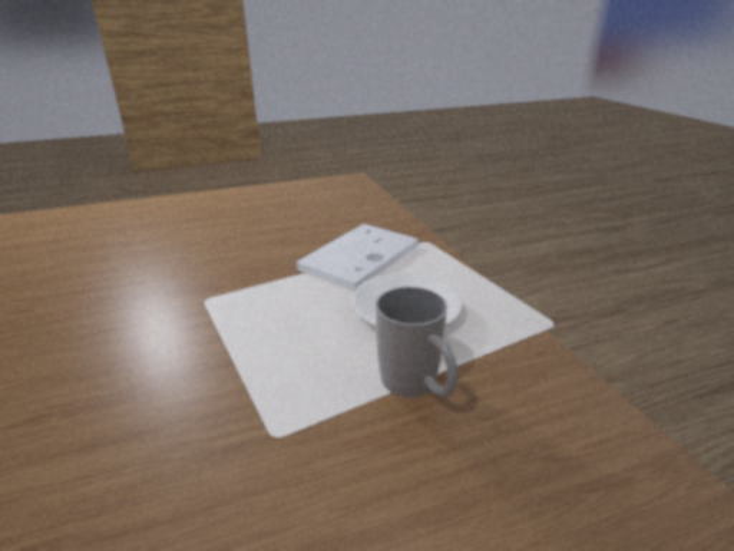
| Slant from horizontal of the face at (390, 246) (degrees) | 1 degree |
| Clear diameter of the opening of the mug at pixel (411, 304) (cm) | 7 cm |
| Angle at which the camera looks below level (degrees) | 29 degrees |
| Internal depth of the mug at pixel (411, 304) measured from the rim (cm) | 9 cm |
